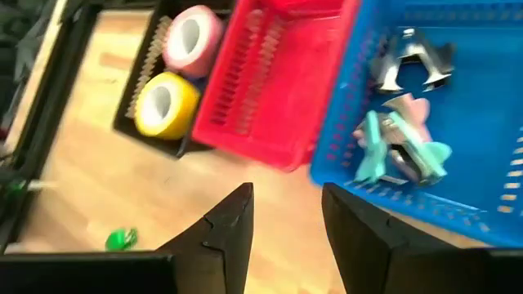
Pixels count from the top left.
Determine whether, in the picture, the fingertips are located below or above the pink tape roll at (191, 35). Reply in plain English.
The fingertips appear below the pink tape roll at (191, 35) in the picture.
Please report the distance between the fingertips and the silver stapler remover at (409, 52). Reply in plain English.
The distance separating the silver stapler remover at (409, 52) from the fingertips is 14.7 cm.
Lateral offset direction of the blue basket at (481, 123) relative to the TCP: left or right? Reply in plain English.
Aligning the TCP with the blue basket at (481, 123) requires a shift to the right.
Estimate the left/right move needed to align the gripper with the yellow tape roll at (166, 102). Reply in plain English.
The left/right gap between the gripper fingers and the yellow tape roll at (166, 102) measures 11.1 cm left.
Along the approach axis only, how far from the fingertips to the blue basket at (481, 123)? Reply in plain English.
Ignoring sideways offset, the blue basket at (481, 123) is ahead of the fingertips along the tool axis by 7.0 cm.
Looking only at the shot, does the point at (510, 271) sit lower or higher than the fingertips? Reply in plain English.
In the shot, the point at (510, 271) appears lower than the fingertips.
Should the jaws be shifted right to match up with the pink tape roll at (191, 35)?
No
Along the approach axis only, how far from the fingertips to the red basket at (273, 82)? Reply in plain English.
Looking down the gripper's axis, the fingertips are behind the red basket at (273, 82) by 16.0 cm.
